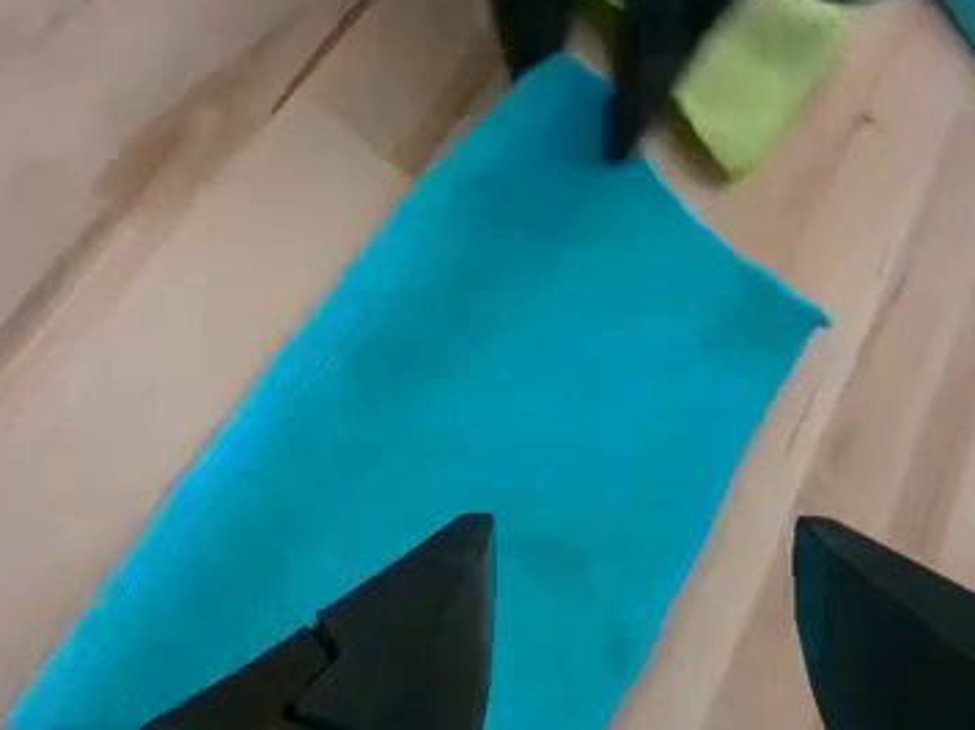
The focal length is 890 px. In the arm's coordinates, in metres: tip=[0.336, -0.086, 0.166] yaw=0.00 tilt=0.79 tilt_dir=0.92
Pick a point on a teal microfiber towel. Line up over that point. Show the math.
Teal microfiber towel: pixel (531, 374)
Where the gripper would land: (304, 590)
Gap right in the image ~ 0.066 m
Gap up in the image ~ 0.069 m
Image right, in the arm's axes = (cos(yaw), sin(yaw)) = (cos(0.00), sin(0.00)) = (1.000, 0.000)
Image up, in the arm's axes = (-sin(yaw), cos(yaw)) = (0.000, 1.000)
Move = gap right * image right + gap up * image up = 0.066 * (1.000, 0.000) + 0.069 * (0.000, 1.000) = (0.066, 0.069) m
Goal = tip + move = (0.336, -0.086) + (0.066, 0.069) = (0.402, -0.017) m
Distance to move = sqrt(0.066**2 + 0.069**2) = 0.095 m
Already lined up (within 0.02 m)? 0.095 >= 0.02, so no
